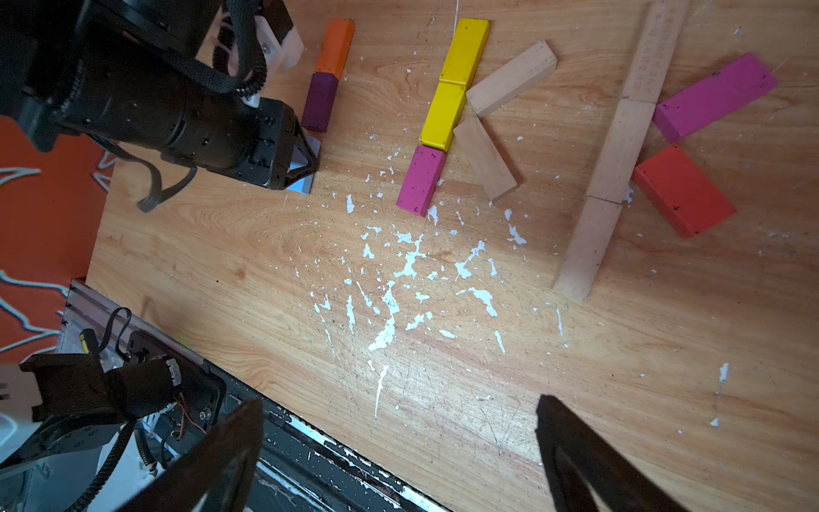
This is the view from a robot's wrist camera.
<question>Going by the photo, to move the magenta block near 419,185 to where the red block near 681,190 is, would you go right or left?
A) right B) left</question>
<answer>A) right</answer>
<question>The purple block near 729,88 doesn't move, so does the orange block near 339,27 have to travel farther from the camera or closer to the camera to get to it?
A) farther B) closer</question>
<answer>B) closer</answer>
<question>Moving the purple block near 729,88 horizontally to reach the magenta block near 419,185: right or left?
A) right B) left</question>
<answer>B) left</answer>
